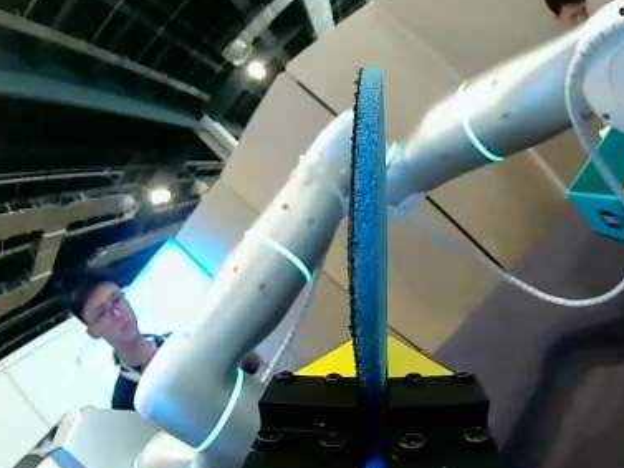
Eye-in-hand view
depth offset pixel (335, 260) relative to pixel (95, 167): -3.05 meters
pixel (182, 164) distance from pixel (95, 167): 1.89 meters
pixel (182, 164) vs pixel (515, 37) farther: Pixel (182, 164)
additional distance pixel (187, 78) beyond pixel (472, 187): 3.95 meters
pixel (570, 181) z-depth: 1.63 meters
